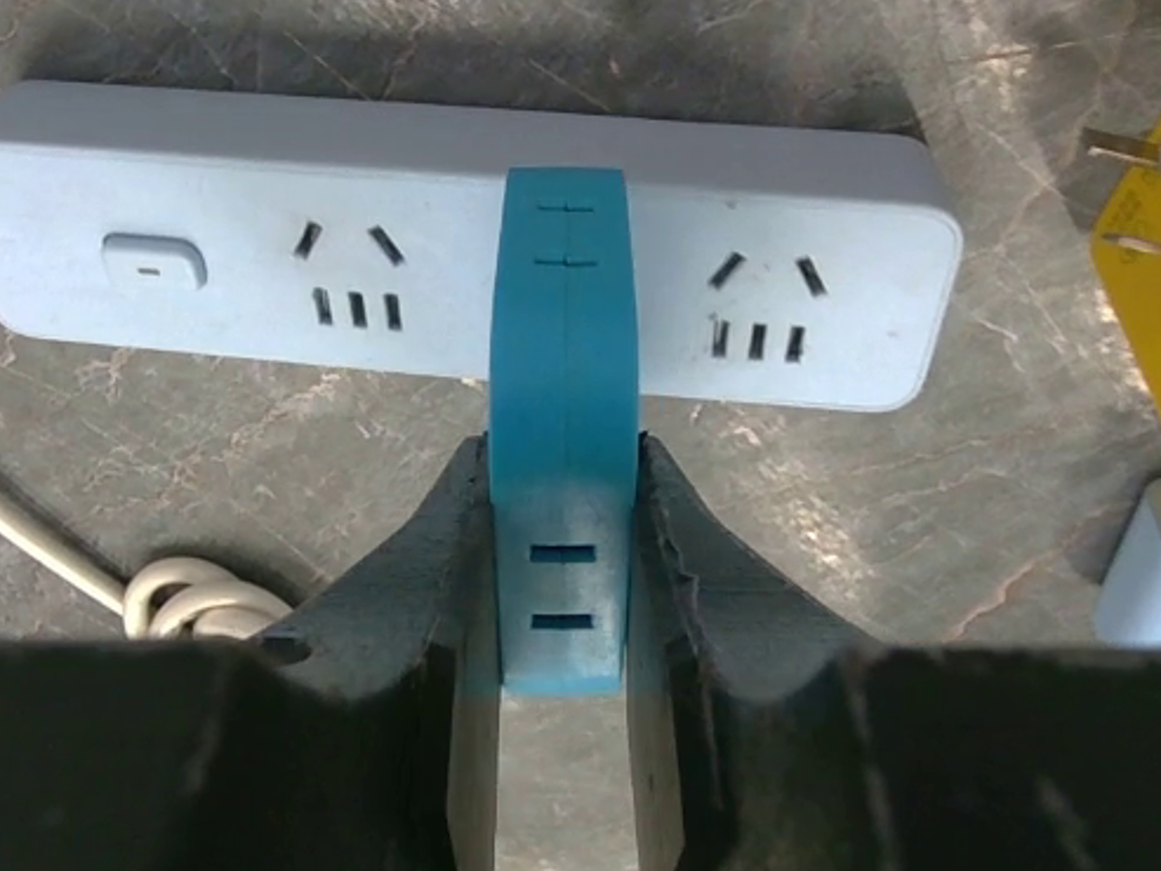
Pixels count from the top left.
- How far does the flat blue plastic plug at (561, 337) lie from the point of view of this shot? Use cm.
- Roughly 11.3 cm.
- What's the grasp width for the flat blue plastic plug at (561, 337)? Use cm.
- Approximately 1.6 cm.
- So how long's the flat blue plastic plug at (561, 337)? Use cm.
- Estimated 6.9 cm.
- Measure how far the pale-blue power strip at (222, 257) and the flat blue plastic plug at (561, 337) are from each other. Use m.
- roughly 0.088 m
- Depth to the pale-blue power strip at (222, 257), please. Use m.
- Depth: 0.176 m.
